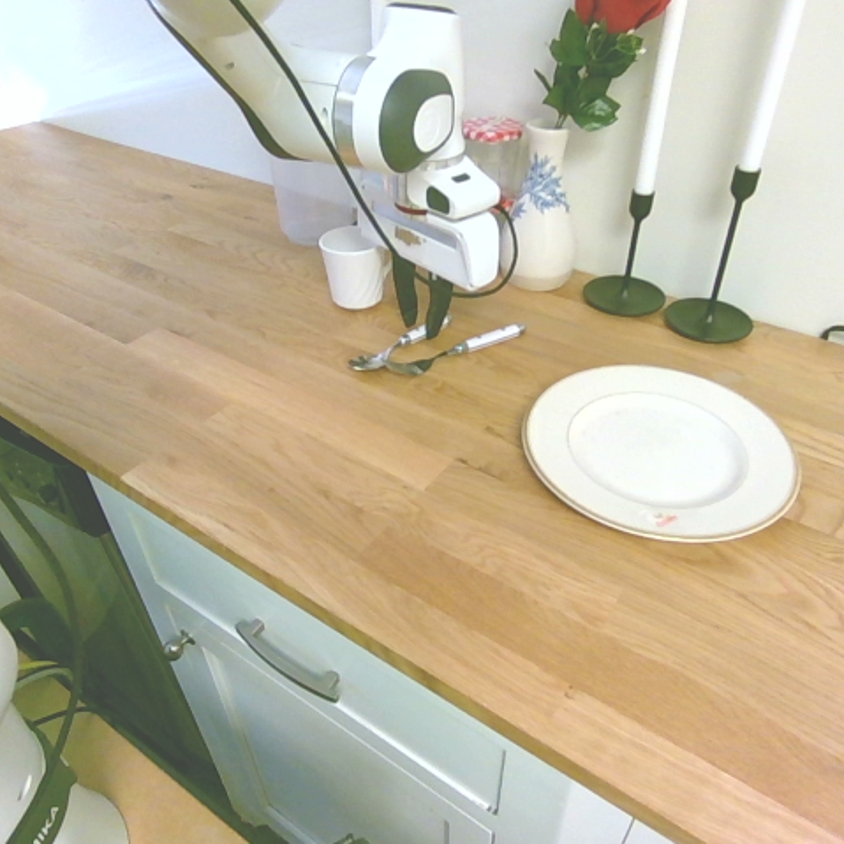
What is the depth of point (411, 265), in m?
0.812
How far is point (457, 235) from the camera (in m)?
0.699
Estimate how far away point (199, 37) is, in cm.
47.9
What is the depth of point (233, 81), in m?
0.561
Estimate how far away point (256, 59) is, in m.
0.563
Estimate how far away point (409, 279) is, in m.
0.821
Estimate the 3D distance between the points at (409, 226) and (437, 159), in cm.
9.3
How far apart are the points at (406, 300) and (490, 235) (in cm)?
16.7
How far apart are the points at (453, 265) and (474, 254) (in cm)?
3.6
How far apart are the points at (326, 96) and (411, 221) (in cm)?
19.1
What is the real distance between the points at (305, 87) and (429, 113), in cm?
10.7
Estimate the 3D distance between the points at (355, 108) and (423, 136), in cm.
6.3
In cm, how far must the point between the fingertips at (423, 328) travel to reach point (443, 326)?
3.4
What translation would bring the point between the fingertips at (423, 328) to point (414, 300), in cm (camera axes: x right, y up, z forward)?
-1.1, 3.4, -0.4
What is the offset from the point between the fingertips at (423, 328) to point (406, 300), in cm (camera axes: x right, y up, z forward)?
-2.1, 3.2, -1.4
